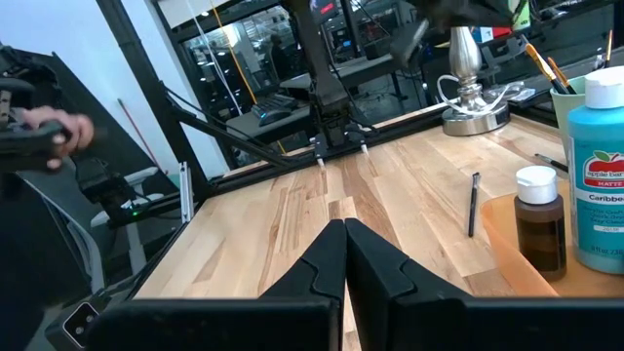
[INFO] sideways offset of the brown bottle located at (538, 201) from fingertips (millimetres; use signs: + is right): 162
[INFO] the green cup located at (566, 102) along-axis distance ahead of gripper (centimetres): 27
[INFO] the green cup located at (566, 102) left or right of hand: right
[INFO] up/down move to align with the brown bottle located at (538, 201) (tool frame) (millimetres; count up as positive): -50
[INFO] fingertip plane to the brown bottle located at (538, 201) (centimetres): 13
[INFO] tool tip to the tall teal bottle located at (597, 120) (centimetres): 22
